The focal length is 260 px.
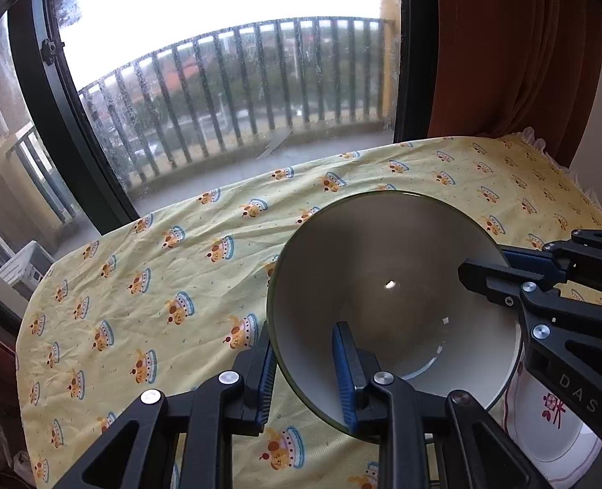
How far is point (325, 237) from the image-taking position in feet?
0.423

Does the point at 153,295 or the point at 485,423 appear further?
the point at 153,295

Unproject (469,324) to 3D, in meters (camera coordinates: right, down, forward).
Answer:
(0.091, 0.042, 0.115)

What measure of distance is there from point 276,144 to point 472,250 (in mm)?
498

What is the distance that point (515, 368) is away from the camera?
7.9cm

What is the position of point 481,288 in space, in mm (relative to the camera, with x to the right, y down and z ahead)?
(90, 20, 107)

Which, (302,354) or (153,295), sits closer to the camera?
(302,354)

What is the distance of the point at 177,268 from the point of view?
27.6 centimetres

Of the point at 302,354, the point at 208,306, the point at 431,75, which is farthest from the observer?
the point at 431,75

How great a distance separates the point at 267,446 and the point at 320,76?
0.580m

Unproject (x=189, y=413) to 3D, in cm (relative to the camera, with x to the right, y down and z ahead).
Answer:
(-3.4, 5.0, 6.1)

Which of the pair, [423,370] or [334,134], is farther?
[334,134]

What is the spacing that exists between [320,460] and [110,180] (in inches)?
23.06

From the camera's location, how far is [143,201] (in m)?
0.516

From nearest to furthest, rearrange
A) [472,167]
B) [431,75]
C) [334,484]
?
[334,484]
[472,167]
[431,75]

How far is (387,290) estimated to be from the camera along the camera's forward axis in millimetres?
139

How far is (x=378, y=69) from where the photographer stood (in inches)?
18.29

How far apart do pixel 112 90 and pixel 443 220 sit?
0.545 m

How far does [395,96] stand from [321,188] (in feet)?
1.277

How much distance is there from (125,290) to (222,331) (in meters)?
0.148

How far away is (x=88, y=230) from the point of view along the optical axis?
470 millimetres

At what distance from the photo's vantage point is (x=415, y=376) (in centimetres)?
12.0

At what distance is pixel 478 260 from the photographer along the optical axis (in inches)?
4.27
